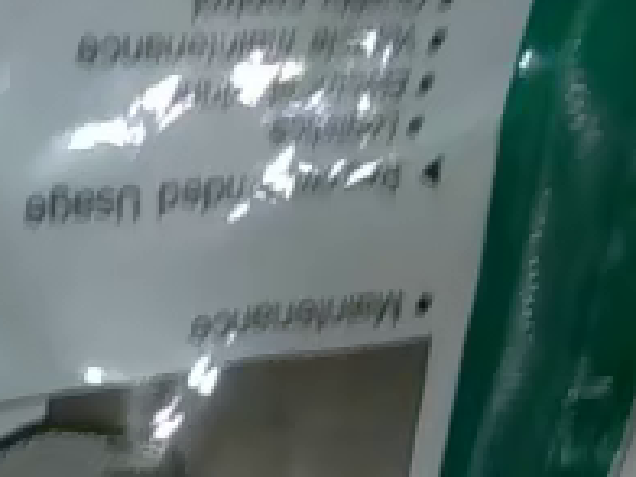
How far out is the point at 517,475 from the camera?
4.45 inches

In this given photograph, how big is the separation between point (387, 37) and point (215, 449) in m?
0.04

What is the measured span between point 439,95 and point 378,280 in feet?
0.06

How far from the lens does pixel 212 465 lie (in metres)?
0.10

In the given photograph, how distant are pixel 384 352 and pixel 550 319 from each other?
0.02m

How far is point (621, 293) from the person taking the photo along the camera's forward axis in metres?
0.11

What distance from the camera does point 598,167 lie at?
4.03 inches

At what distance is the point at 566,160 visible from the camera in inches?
3.99

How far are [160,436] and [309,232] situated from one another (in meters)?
0.02

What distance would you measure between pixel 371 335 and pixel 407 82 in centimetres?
2.4

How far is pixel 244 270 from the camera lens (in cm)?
9.3

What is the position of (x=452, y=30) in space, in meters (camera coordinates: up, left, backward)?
(0.017, -0.011, -0.093)

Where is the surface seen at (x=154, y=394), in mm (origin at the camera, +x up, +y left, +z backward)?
(-14, 15, -94)

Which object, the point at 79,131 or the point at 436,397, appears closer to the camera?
the point at 79,131

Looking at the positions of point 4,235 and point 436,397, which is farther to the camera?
point 436,397

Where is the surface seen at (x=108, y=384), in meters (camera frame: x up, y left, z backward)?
(-0.013, 0.019, -0.092)

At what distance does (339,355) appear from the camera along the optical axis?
0.330 ft

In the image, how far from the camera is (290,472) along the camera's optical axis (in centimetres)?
10.3

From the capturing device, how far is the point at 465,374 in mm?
107
